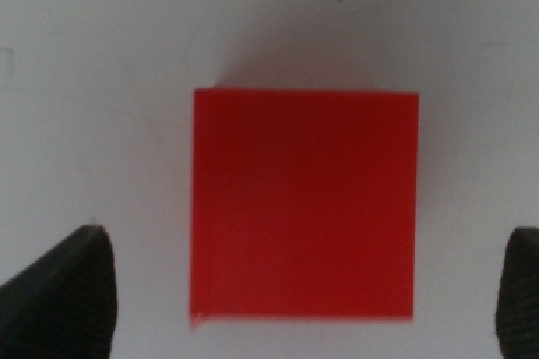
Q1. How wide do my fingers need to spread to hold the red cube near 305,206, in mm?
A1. 54 millimetres

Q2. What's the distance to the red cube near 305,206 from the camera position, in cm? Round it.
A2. 14 centimetres

